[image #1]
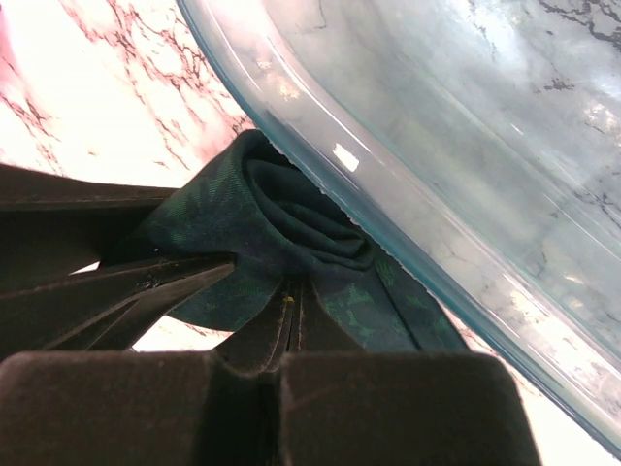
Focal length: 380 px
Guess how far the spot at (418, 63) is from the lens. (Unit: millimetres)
134 millimeters
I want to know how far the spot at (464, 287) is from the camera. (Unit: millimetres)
156 millimeters
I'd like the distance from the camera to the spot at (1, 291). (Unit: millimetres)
77 millimeters
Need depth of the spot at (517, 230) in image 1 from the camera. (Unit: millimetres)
141 millimeters
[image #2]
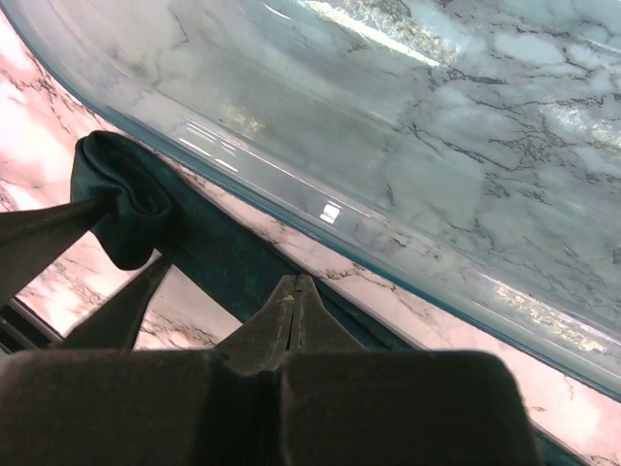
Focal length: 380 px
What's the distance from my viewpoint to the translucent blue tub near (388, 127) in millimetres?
161 millimeters
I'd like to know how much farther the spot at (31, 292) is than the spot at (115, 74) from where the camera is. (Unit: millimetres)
94 millimeters
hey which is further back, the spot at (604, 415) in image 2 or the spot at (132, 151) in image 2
the spot at (132, 151) in image 2
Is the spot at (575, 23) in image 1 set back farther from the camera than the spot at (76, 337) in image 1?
yes
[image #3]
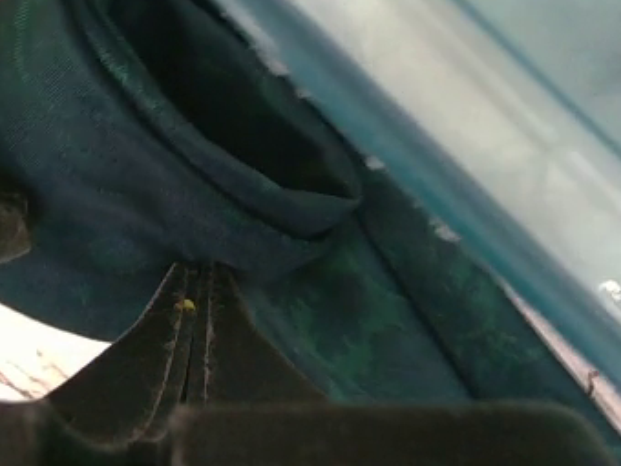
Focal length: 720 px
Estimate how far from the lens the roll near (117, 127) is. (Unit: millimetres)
114 millimeters
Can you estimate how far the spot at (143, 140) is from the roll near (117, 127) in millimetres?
5 millimeters
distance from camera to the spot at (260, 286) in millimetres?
147 millimeters
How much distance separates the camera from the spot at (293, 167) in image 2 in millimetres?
183 millimeters
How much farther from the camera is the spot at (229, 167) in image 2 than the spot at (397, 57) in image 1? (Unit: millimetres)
58 millimeters
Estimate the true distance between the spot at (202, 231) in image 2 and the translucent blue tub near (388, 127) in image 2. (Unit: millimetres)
110 millimeters
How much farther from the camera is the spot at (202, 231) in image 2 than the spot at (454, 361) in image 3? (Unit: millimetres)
46 millimeters
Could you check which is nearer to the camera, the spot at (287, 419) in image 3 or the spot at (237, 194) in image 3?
the spot at (287, 419) in image 3
